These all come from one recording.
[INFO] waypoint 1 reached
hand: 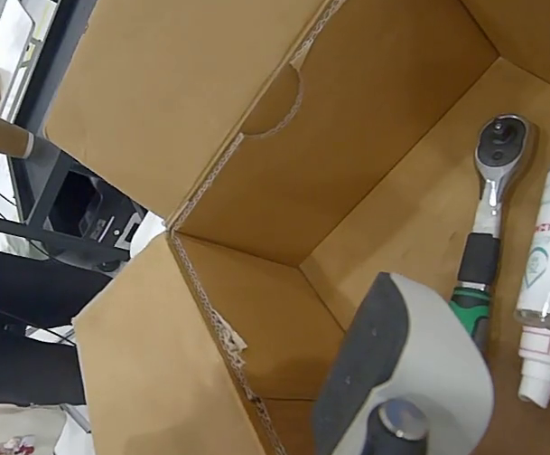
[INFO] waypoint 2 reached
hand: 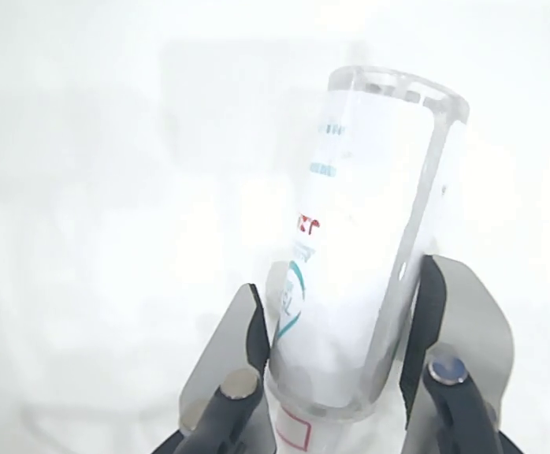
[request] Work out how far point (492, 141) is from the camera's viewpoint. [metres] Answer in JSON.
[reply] {"answer_m": 0.117}
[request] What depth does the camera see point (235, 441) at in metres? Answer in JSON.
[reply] {"answer_m": 0.073}
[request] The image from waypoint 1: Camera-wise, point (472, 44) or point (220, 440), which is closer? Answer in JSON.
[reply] {"answer": "point (220, 440)"}
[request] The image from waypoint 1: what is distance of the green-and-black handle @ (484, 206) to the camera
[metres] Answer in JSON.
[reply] {"answer_m": 0.325}
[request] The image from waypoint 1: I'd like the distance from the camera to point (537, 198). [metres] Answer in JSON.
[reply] {"answer_m": 0.320}
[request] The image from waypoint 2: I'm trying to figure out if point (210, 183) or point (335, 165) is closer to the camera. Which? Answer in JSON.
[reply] {"answer": "point (335, 165)"}
